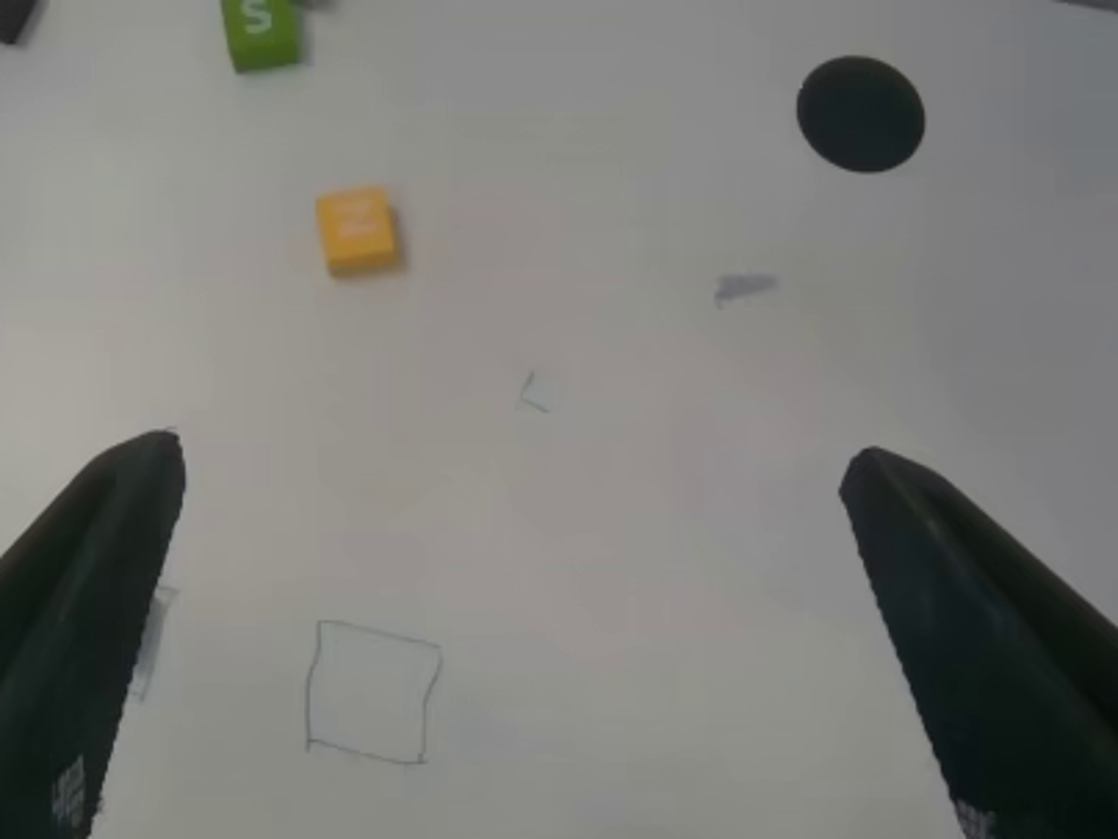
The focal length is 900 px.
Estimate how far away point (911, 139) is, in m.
0.40
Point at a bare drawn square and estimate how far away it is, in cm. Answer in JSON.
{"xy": [377, 668], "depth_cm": 35.4}
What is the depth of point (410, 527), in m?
0.36
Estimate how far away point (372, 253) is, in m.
0.37
